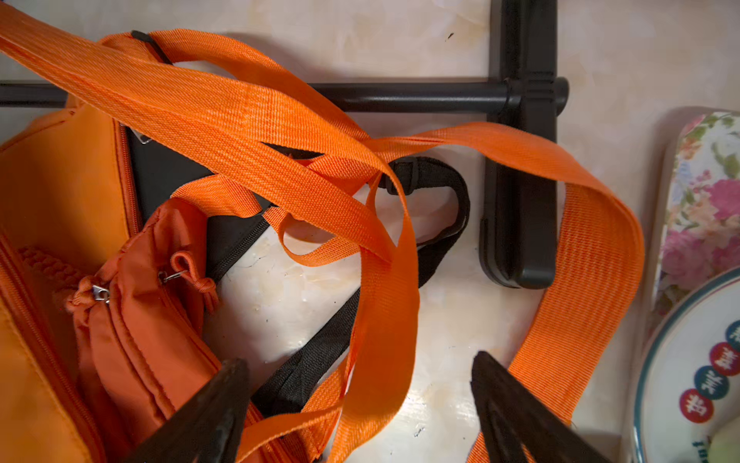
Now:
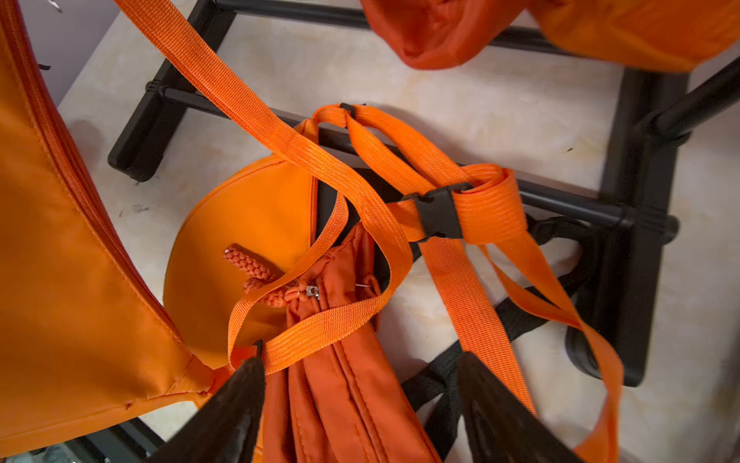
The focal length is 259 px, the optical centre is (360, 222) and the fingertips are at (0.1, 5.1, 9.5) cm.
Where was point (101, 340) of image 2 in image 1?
out of view
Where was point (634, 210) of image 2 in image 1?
[519, 83]
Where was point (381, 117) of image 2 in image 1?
[205, 43]
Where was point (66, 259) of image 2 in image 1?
out of view
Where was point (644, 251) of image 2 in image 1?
[536, 130]
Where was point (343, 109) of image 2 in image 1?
[136, 41]
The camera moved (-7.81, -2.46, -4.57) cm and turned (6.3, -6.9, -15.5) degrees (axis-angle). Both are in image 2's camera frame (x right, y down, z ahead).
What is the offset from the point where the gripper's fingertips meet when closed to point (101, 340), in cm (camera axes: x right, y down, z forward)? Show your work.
Same point in image 1: out of view, so can't triangulate
Estimated depth ≈ 16.6 cm
Right of the camera ≈ -16.6 cm
Down from the camera ≈ 7.1 cm
Offset = (right, down, depth) - fingertips = (-16.6, 7.1, 16.6) - (0.1, 5.1, 9.5) = (-16.7, 2.0, 7.1) cm
Between the fingers? no
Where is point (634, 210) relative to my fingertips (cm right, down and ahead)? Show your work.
Same point in image 1: (519, 83)
Lens distortion: small, but non-square pixels can throw off triangulation
Estimated depth ≈ 20.4 cm
Right of the camera = (x - centre x) × depth / focal length = (634 - 360) × 20.4 / 259 = 21.6 cm
Down from the camera = (y - centre y) × depth / focal length = (210 - 222) × 20.4 / 259 = -0.9 cm
Offset = (right, down, depth) - fingertips = (21.6, -0.9, 20.4) - (0.1, 5.1, 9.5) = (21.5, -6.0, 10.9) cm
Between the fingers? no
